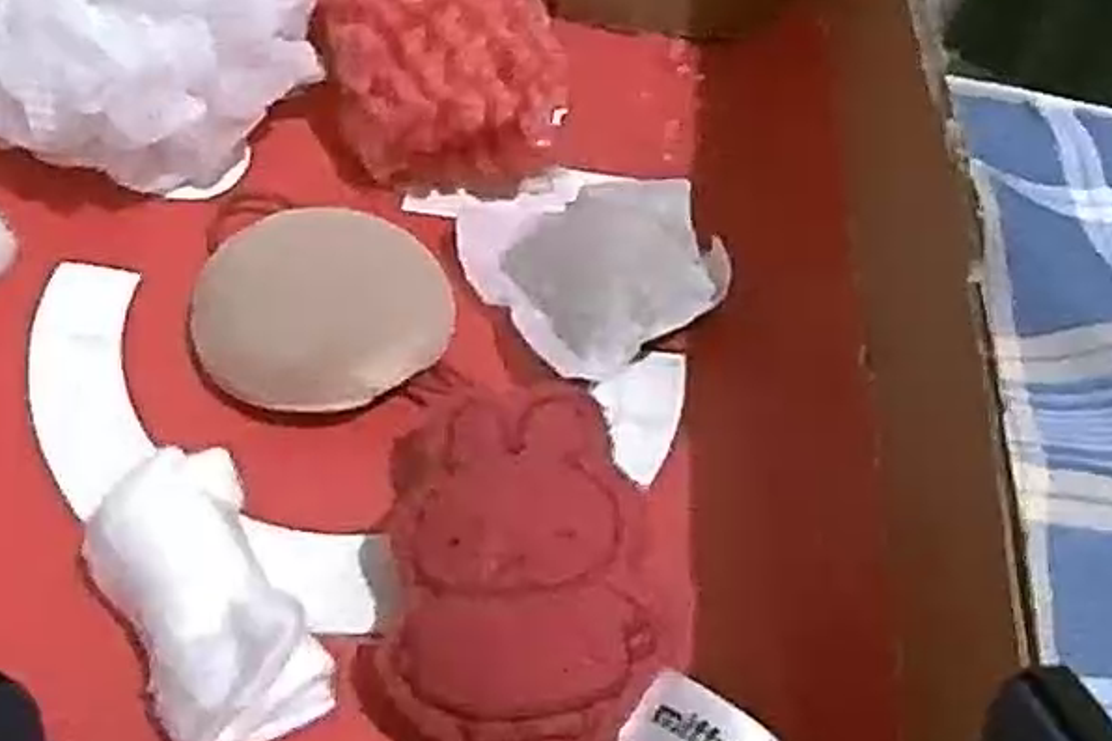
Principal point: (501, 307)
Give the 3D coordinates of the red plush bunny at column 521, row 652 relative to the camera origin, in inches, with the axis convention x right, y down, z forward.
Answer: (0.1, 1.7, 6.4)
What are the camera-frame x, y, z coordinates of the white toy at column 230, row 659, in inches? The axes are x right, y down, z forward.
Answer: (-1.6, 1.8, 6.5)
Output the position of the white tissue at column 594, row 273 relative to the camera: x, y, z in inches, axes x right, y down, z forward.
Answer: (0.7, -0.6, 9.3)
